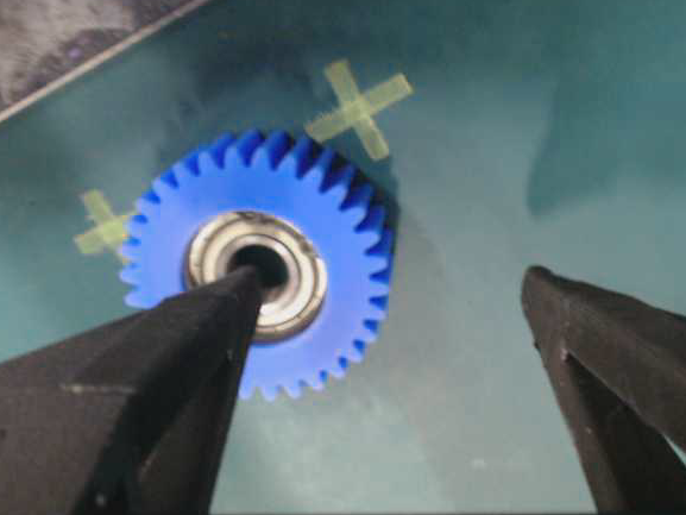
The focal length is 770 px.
Along the viewing direction, how far away is point (35, 208)? (Unit: metres) Format: JSON Answer: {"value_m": 0.196}
Checking: how far is the small gear at (328, 206) from my camera right now? (Unit: metres) Format: JSON Answer: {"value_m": 0.168}
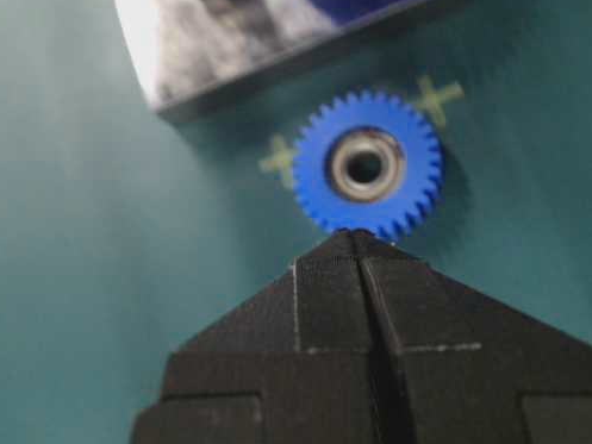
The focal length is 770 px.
Along the viewing direction, how far away is point (259, 189)? (Unit: metres) Format: JSON Answer: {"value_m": 0.341}
Checking: how far is point (457, 5) from my camera right now? (Unit: metres) Format: JSON Answer: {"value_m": 0.332}
